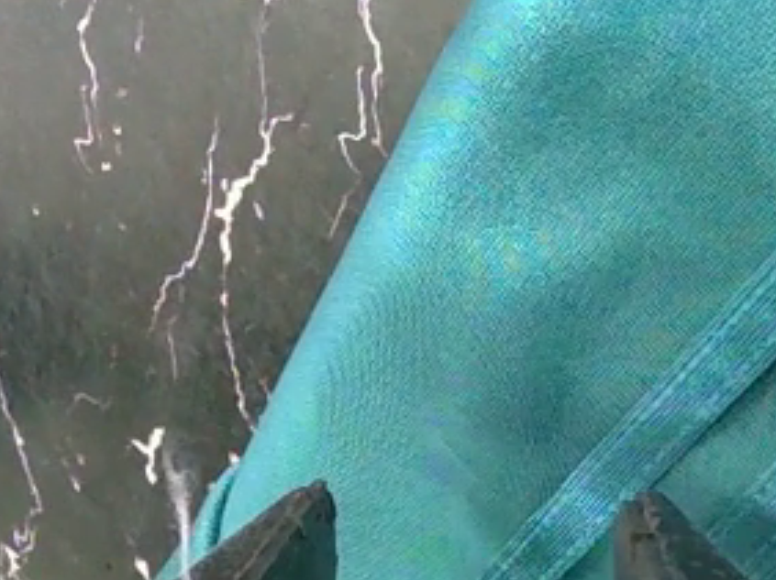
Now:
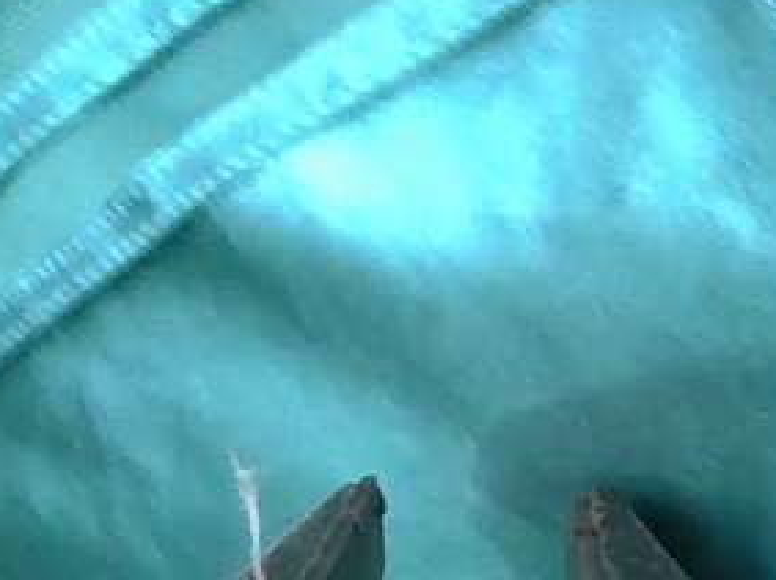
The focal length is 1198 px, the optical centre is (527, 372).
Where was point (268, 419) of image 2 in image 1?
out of view
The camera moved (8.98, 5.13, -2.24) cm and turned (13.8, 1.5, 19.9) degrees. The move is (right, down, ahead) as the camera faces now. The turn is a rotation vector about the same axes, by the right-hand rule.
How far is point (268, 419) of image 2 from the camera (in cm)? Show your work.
Same point in image 1: out of view, so can't triangulate
Depth ≈ 16.9 cm
